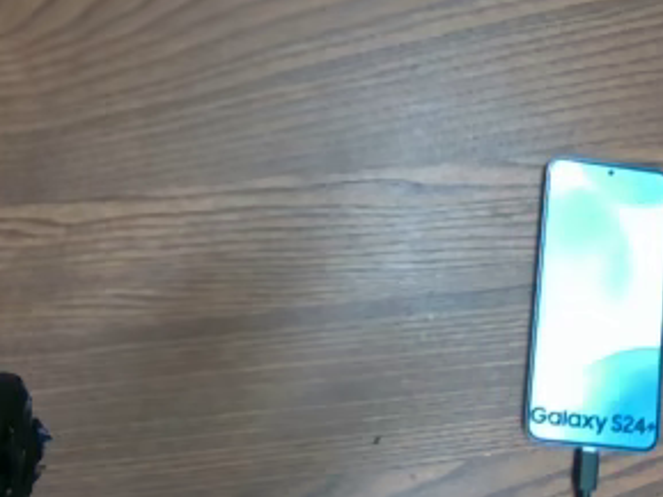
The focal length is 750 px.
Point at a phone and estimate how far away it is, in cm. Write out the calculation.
Pixel: (595, 372)
Endpoints: (590, 445), (614, 166)
Size in pixels = √((614 − 590)² + (445 − 166)²) = 280 px
True size ≈ 15.6 cm
Depth = focal length × true size ÷ size in pixels = 750 × 15.6 ÷ 280 = 41.8 cm
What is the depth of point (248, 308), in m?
0.41
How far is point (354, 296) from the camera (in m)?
0.41
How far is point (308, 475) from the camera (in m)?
0.40
